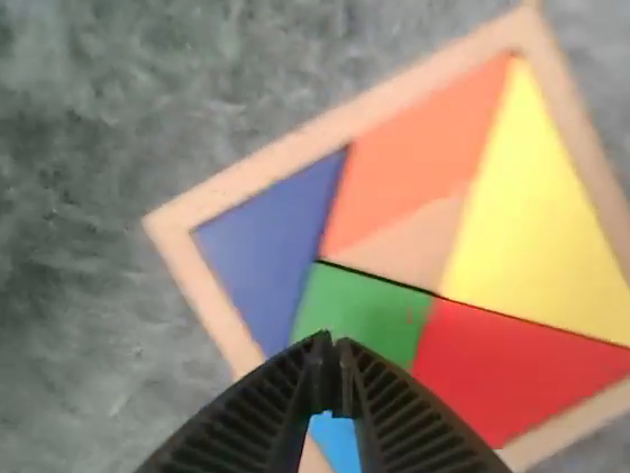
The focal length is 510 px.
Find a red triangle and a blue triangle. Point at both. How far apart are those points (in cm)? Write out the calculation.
Red triangle: at (508, 373), depth ≈ 16.1 cm
Blue triangle: at (261, 246), depth ≈ 15.6 cm
Offset in the image plane ≈ 8.7 cm
Depth offset = 16.1 - 15.6 = 0.5 cm
Straight-line distance = sqrt(offset in the image plane^2 + depth offset^2) = sqrt(8.7^2 + 0.5^2) = 8.7 cm
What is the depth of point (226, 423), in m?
0.094
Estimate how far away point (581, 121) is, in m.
0.151
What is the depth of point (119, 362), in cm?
15.7
